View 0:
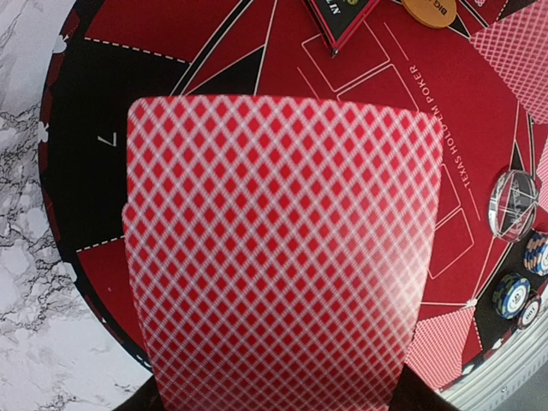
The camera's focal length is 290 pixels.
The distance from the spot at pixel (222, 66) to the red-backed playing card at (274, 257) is 13 cm.
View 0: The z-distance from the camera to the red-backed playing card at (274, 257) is 5 cm.
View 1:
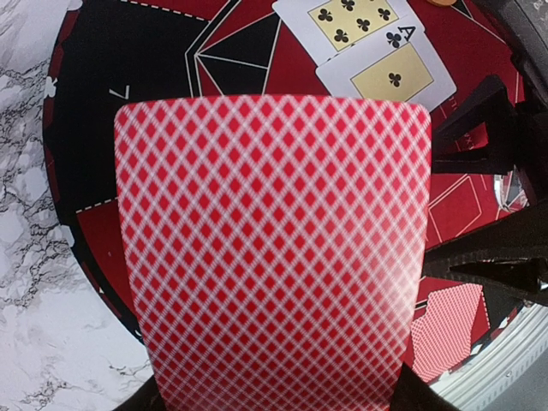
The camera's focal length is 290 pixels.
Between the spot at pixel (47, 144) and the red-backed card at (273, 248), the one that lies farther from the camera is the spot at pixel (47, 144).
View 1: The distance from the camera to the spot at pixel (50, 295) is 16 cm.
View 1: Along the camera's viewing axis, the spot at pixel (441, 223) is 19 cm out.
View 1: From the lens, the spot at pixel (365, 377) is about 6 cm away.
